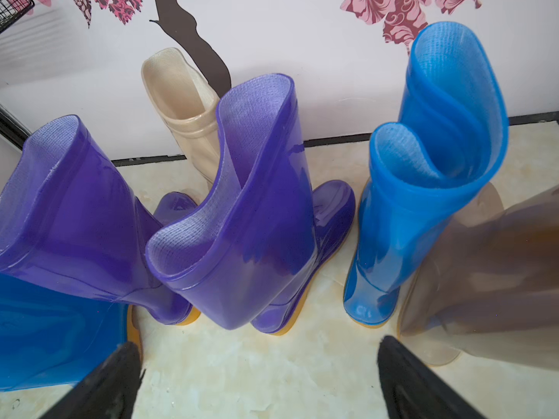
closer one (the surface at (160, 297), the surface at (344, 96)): surface at (160, 297)
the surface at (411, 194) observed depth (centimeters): 11.3
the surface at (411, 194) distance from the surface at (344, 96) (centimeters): 44.3
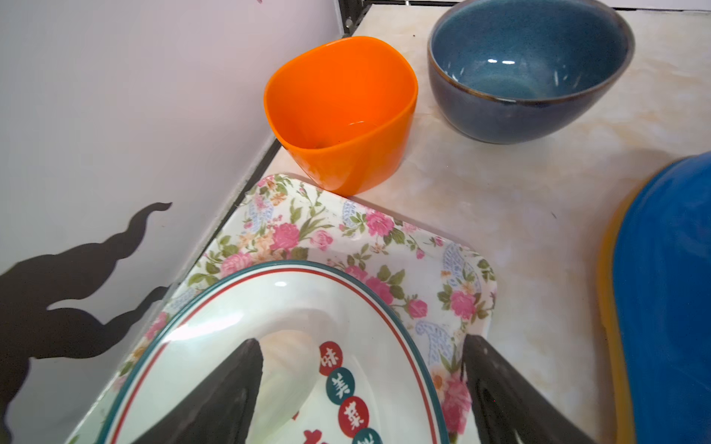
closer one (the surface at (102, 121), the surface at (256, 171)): surface at (102, 121)
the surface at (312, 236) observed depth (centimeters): 21.8
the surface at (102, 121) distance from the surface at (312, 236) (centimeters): 18.4
